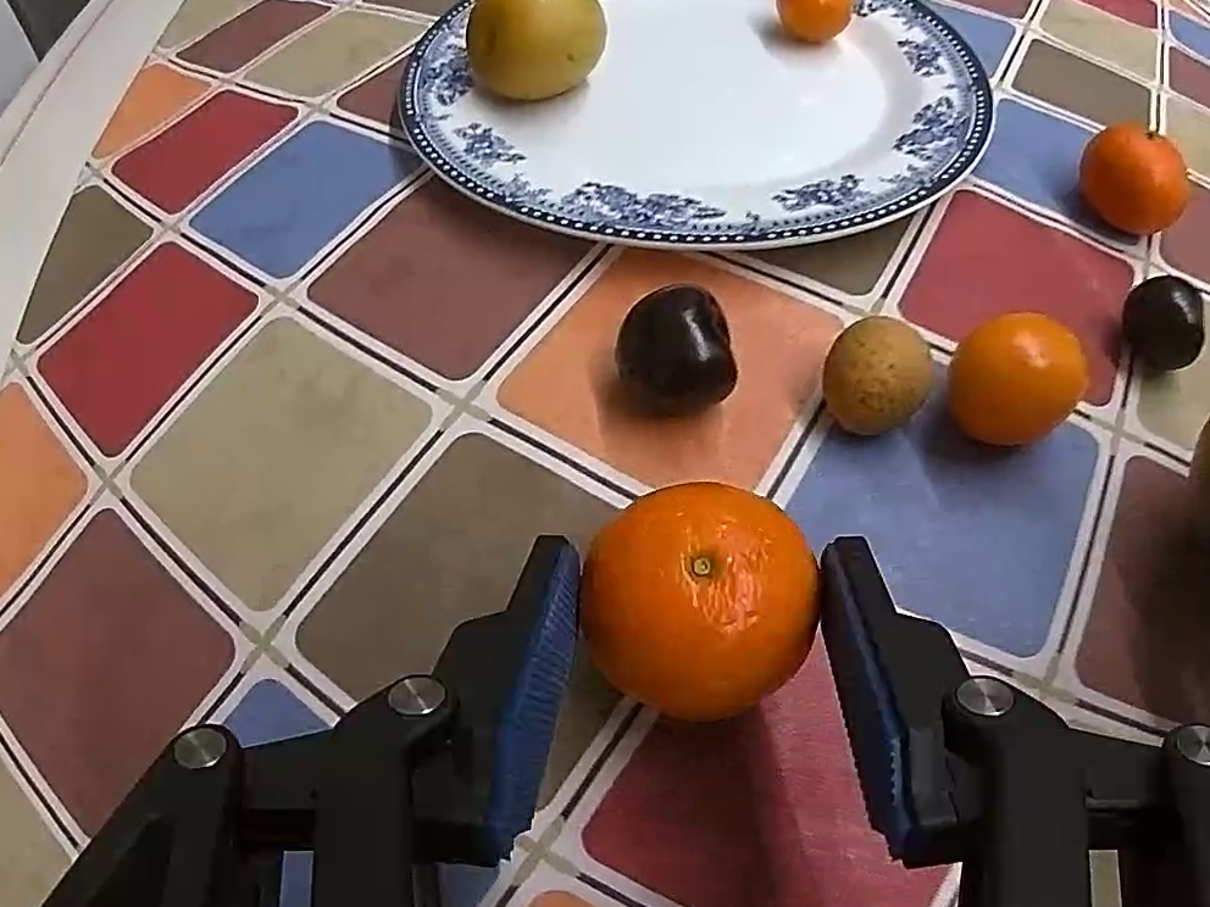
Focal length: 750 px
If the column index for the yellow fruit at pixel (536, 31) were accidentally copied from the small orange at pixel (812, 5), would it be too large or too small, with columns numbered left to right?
Too large.
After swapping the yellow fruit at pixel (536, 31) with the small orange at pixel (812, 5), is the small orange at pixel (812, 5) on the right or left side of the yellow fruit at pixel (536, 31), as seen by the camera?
Left.
